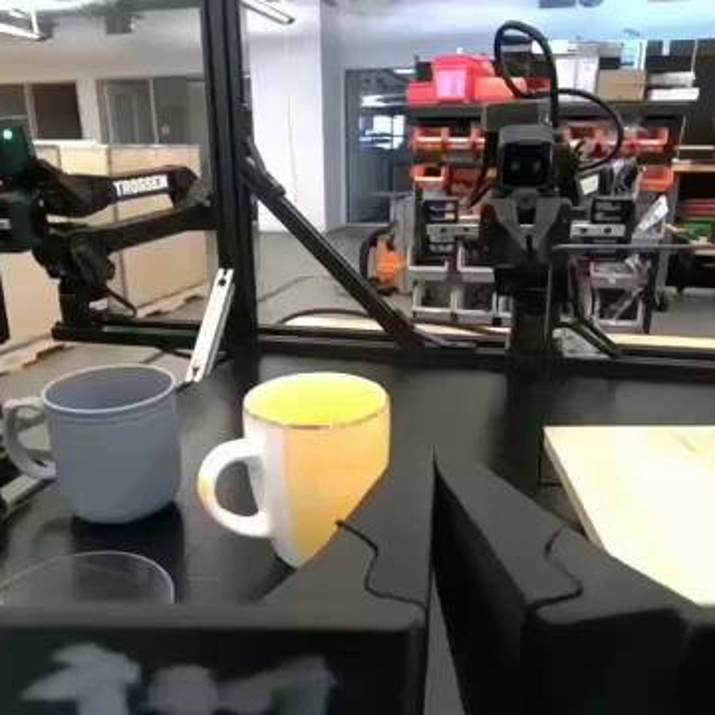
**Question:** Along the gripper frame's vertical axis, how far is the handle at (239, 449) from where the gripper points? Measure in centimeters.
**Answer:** 11.8 cm down

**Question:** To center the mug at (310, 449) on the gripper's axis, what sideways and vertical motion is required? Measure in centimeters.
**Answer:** 3.9 cm to the left, 11.0 cm down

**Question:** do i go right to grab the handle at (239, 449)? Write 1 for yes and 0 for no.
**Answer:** 0

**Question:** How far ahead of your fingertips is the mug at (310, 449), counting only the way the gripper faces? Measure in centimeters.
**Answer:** 21.0 cm

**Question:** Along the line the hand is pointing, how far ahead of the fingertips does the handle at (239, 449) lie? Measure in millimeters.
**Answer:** 224 mm

